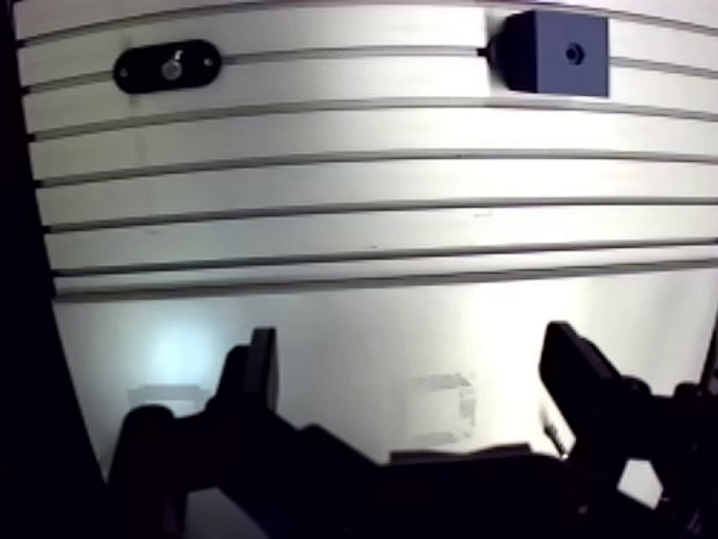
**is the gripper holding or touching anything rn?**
No, the jaws are open with nothing between them.

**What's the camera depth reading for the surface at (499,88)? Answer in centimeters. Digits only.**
50.1

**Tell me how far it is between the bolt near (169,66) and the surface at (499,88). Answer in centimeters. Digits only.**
30.5

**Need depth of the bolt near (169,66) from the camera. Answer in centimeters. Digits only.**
42.1

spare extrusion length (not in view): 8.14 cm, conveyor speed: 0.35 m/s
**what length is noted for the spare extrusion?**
8.14 cm

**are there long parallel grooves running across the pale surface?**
Yes, several dark grooves run across it.

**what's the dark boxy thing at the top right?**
A dark block with a hole in its face

